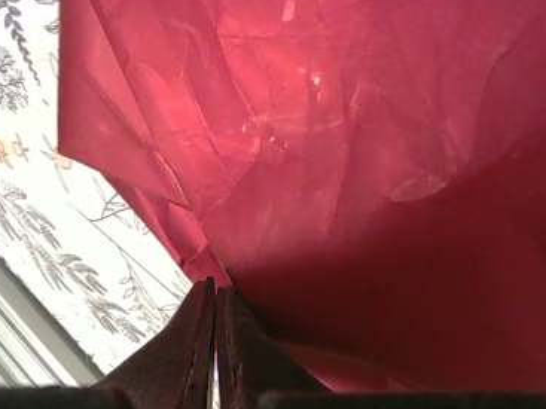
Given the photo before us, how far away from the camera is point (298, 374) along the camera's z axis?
0.088 meters

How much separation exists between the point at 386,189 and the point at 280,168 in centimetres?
2.5

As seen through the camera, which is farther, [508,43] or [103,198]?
[103,198]

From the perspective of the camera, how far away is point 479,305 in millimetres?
117

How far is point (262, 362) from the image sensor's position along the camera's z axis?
0.302ft

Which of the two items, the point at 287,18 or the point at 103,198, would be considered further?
the point at 103,198

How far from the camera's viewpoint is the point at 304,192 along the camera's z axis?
0.129m

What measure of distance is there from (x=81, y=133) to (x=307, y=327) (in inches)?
3.54

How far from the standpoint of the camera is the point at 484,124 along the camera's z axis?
10.7 cm

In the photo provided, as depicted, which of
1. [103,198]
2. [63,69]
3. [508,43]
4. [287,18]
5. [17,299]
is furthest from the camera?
[17,299]

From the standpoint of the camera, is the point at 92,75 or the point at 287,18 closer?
the point at 287,18

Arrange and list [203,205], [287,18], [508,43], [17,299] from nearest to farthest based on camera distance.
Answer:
1. [508,43]
2. [287,18]
3. [203,205]
4. [17,299]

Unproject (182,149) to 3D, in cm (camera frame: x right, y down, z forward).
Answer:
(-2.3, -1.4, 14.5)

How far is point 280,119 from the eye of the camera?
0.129 metres

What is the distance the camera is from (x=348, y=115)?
0.121 meters

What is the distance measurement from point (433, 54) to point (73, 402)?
94 mm

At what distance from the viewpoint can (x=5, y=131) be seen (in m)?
0.214

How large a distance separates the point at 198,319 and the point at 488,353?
0.058 m

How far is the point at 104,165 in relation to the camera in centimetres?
17.1

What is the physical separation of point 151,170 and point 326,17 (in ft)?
0.211

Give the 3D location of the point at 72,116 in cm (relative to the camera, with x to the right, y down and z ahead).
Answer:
(-6.1, -2.7, 17.3)

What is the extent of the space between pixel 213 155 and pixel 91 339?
13.7cm

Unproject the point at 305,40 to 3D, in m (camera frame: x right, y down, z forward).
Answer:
(0.006, -0.033, 0.122)
